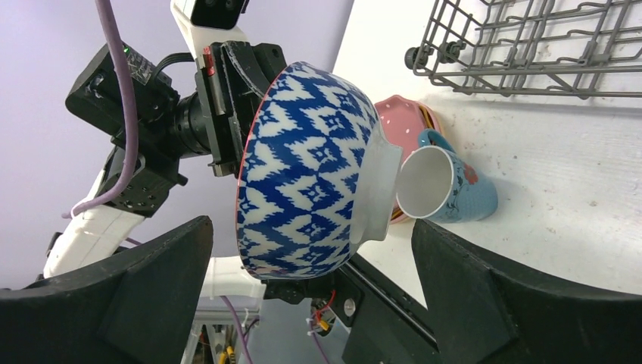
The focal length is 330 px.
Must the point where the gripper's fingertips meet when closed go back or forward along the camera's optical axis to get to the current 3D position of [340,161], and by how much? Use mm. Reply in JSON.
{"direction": "back", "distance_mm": 18}

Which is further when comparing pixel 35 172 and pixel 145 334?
pixel 35 172

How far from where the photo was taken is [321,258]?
0.477 feet

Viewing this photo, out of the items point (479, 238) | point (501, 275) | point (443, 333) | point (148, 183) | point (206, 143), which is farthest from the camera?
point (479, 238)

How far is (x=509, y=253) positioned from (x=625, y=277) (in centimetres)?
10.0

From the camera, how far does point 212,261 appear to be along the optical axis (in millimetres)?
530

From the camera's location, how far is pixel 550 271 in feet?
1.076

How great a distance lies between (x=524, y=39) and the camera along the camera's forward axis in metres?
0.402

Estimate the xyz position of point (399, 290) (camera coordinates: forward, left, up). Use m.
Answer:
(0.494, -0.122, -0.163)

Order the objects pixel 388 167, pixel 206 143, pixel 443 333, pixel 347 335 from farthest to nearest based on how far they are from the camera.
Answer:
1. pixel 347 335
2. pixel 206 143
3. pixel 388 167
4. pixel 443 333

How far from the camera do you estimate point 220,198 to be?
2.646 feet

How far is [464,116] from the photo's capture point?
1.500ft

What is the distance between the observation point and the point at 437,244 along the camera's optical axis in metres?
0.118

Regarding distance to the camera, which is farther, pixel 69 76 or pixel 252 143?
pixel 69 76

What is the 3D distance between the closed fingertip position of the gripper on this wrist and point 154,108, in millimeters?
200

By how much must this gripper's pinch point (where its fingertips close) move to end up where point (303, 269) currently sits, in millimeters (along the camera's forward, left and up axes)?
(0, 4, -22)

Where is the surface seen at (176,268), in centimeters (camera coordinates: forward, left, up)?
(10.9, 4.7, -2.9)

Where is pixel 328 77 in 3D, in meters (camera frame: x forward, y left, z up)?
(0.151, -0.005, 0.047)

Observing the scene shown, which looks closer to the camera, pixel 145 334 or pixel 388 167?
pixel 145 334

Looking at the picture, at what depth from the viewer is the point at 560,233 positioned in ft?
1.074

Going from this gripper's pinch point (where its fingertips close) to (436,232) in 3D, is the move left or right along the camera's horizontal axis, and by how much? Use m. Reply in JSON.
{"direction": "right", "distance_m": 0.047}

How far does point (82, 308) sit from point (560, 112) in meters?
0.433

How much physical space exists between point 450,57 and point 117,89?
0.404m

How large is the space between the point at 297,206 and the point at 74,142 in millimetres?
714

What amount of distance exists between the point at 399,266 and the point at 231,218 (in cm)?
47.8

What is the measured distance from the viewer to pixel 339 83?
15.0 cm
